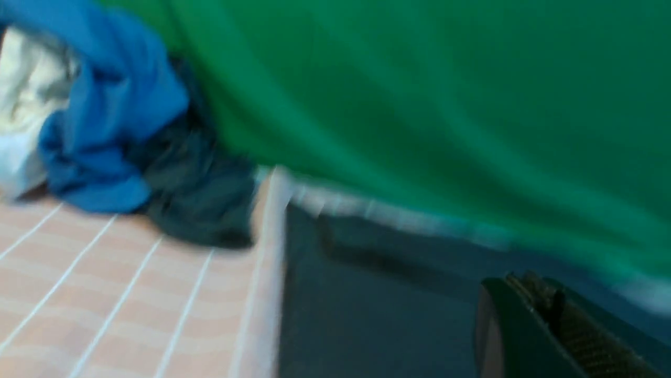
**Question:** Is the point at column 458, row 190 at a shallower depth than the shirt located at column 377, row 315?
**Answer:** no

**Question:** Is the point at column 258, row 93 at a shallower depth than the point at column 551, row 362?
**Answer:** no

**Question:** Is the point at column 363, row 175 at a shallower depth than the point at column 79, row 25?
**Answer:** no

